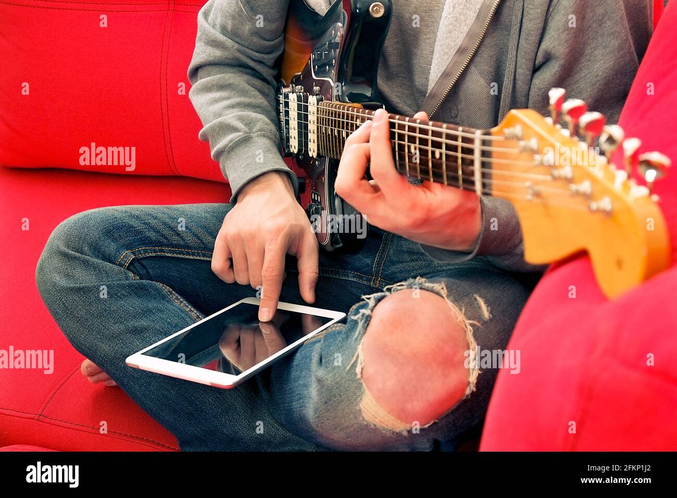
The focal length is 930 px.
the guitar fretboard at pixel column 406, row 142 depth (from camera) ... 79.5cm
depth difference (the spot at column 284, row 47 farther than the spot at column 379, row 209) ... 32.9cm
distance from camera to the spot at column 292, row 44 ... 112.5cm
the ripped jeans at pixel column 300, row 390 depth estimate ... 87.8cm
sensor-to-white tablet at pixel column 233, row 342 distance ... 93.6cm
